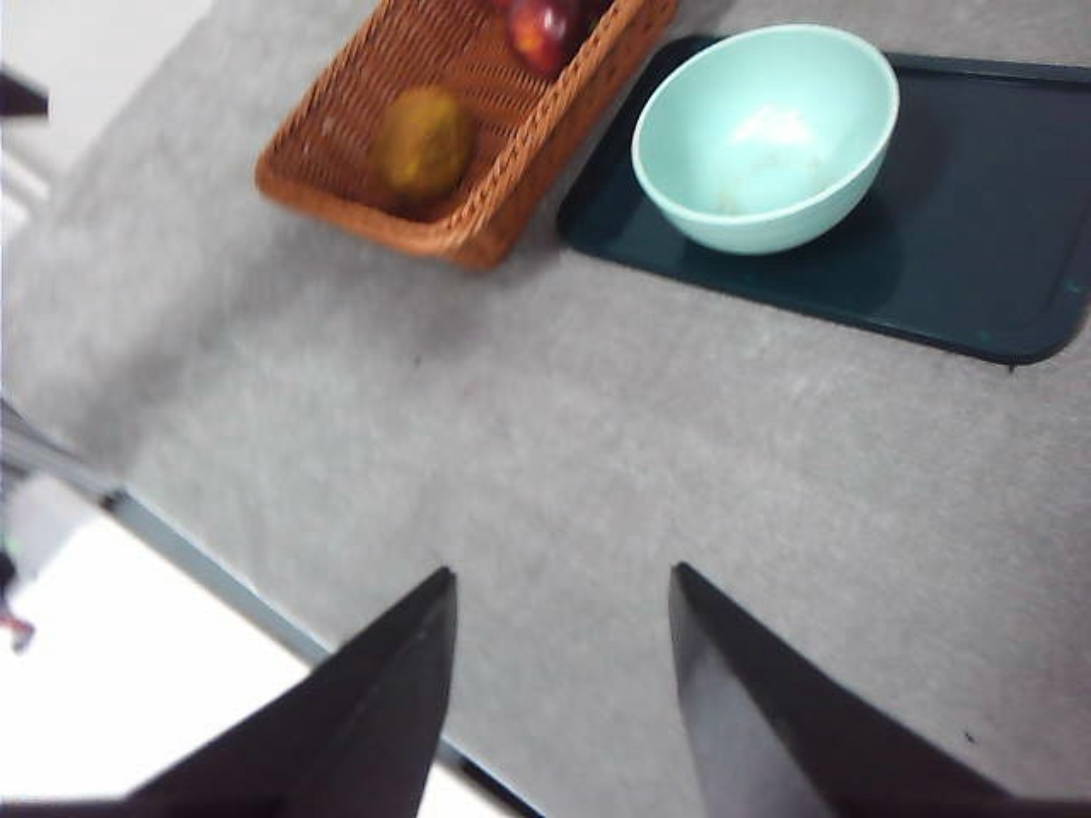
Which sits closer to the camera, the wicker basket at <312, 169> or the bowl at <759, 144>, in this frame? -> bowl
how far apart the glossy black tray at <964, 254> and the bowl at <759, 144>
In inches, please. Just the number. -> 5
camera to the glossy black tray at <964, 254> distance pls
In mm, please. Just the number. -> 353
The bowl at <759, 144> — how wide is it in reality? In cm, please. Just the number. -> 12
